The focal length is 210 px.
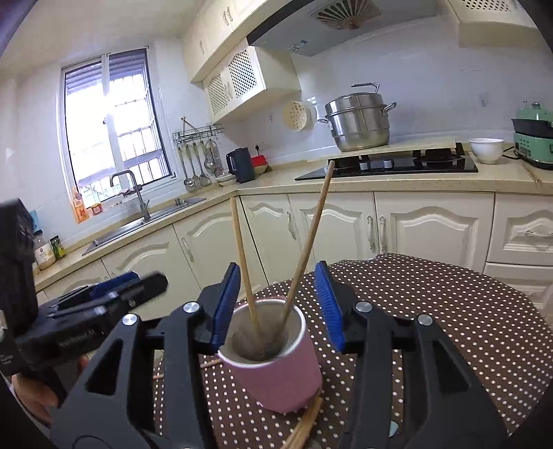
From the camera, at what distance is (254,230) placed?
1.286 metres

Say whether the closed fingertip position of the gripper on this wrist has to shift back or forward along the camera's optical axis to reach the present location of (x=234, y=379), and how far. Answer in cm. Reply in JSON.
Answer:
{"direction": "forward", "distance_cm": 7.4}

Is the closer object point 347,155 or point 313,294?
point 313,294

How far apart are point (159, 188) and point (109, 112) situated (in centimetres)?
80.7

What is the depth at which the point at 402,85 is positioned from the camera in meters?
0.829

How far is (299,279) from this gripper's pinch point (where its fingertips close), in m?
0.054

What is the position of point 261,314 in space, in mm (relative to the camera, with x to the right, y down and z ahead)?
(-16, 98, 190)

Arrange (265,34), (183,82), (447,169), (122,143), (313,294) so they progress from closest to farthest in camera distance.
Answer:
(313,294) → (447,169) → (265,34) → (122,143) → (183,82)

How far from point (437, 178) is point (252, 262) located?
44.91 inches

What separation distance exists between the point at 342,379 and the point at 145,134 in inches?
75.68

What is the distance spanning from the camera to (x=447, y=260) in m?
0.508

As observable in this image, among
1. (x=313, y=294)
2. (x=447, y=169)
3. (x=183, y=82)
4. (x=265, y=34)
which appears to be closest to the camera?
(x=313, y=294)

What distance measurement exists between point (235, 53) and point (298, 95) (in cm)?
54.8

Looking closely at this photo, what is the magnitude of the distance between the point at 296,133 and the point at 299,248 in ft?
2.920

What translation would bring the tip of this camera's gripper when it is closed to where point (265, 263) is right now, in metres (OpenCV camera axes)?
(-0.083, 0.290, 1.226)

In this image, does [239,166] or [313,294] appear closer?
[313,294]

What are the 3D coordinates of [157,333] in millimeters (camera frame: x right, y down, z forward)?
(-48, 48, 65)

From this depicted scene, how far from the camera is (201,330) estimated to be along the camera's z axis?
0.230 feet

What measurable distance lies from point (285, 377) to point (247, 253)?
1.207m

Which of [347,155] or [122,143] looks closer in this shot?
[347,155]

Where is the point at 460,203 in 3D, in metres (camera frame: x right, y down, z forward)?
(0.510, -0.028, 0.432)

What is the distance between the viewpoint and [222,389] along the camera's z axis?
0.620ft

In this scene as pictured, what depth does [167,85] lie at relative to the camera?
1390 mm

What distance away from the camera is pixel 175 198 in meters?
1.518

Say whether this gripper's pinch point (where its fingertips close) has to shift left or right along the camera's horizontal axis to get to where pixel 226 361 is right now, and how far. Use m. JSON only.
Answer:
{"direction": "left", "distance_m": 0.040}

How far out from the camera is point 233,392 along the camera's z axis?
0.184 meters

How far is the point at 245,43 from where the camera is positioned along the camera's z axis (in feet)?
3.456
